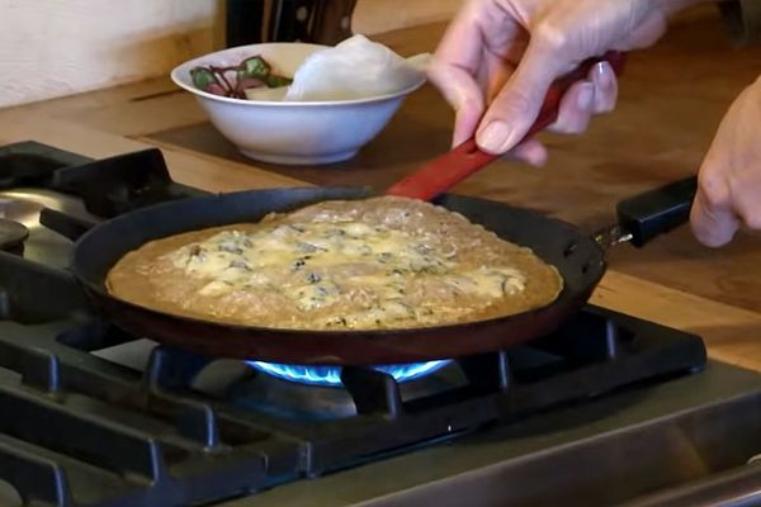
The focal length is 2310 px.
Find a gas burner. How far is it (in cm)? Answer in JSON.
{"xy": [331, 392], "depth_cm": 106.8}
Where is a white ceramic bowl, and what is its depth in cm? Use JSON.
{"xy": [291, 117], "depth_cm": 147.4}
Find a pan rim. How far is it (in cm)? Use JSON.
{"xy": [303, 331], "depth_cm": 99.8}
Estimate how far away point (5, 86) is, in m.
1.601
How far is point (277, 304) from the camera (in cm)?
106.4
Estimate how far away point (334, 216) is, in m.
1.188
